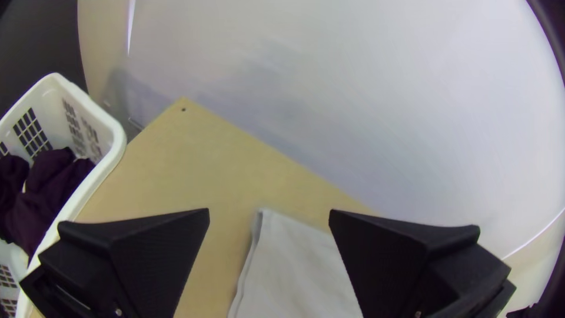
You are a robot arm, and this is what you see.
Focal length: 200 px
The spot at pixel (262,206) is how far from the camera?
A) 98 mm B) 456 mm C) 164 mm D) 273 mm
D
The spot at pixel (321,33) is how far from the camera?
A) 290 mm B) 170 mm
A
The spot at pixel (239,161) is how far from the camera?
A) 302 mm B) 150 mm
A
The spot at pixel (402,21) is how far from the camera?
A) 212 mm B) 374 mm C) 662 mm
A
